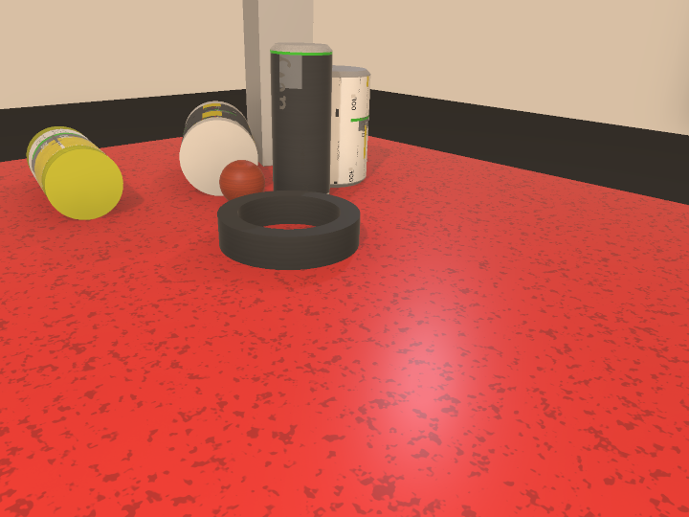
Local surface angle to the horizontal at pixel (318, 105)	90°
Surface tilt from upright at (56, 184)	0°
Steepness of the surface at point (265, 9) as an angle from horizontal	90°
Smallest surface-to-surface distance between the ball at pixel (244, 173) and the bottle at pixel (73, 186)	78 millimeters
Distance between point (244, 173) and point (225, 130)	53 millimeters
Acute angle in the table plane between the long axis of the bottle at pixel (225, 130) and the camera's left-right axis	78°
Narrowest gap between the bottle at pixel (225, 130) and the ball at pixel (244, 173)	8 millimeters
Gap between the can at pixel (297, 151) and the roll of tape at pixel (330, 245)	36 millimeters
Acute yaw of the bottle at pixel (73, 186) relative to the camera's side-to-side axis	56°
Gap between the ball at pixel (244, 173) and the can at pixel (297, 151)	12 millimeters
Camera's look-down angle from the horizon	24°
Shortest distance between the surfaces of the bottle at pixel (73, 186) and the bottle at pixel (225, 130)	55 millimeters
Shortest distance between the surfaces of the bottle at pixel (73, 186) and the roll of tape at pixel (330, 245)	97 millimeters
